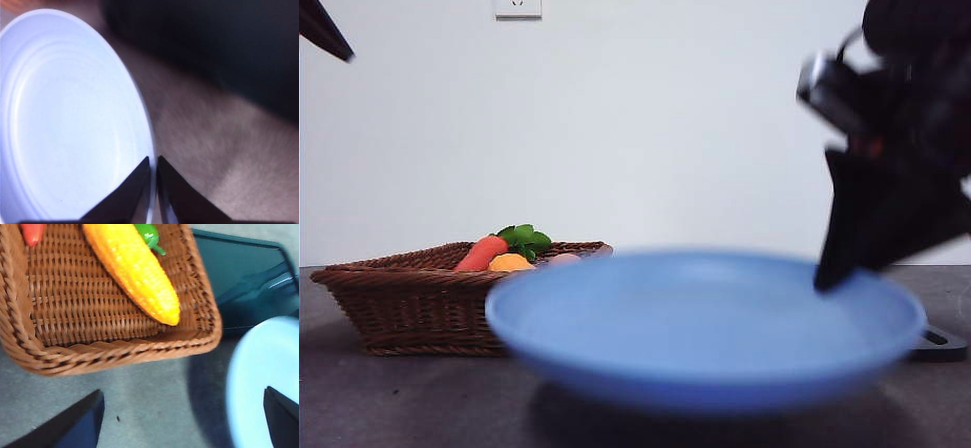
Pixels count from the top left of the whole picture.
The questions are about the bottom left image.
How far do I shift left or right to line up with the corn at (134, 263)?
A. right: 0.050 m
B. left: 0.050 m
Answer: B.
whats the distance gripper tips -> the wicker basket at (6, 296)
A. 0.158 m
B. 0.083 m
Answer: A.
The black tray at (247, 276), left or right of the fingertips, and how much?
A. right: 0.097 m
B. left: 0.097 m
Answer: A.
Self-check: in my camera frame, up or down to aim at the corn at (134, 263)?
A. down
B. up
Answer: B.
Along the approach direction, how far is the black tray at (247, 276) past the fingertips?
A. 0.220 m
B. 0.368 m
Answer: B.
